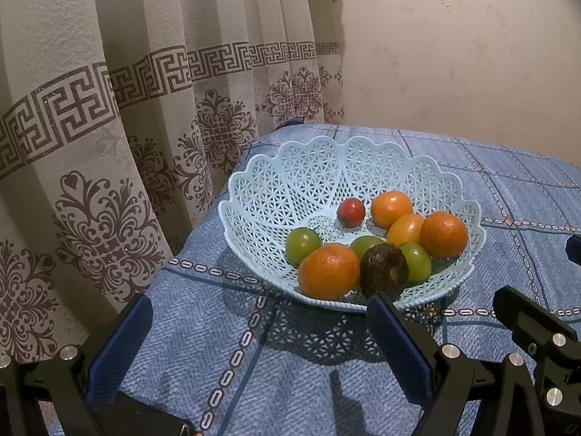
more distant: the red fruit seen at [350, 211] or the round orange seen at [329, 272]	The red fruit.
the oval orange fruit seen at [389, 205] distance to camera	215 mm.
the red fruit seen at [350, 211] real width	25 mm.
